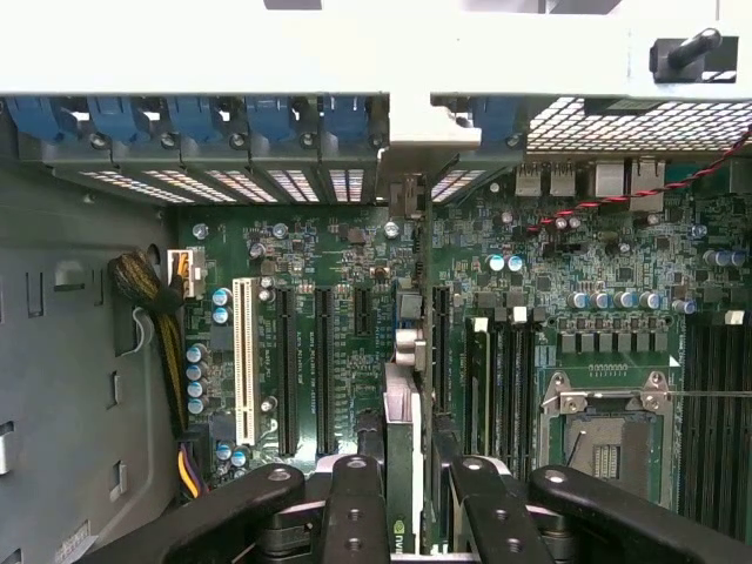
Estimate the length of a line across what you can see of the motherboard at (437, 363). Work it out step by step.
True span: about 30.4 cm
Endpoints: (187, 372), (743, 354)
Span in the image = sqrt((743 - 187)^2 + (372 - 354)^2) = 556 px
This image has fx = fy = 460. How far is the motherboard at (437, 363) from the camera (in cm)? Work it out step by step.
Depth = focal length * true span / span in the image = 460 * 30.4 / 556 = 25.2 cm
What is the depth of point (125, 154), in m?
0.134
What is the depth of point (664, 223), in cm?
25.3
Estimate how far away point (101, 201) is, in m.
0.179
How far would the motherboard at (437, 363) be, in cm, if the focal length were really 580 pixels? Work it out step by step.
Depth = focal length * true span / span in the image = 580 * 30.4 / 556 = 31.7 cm
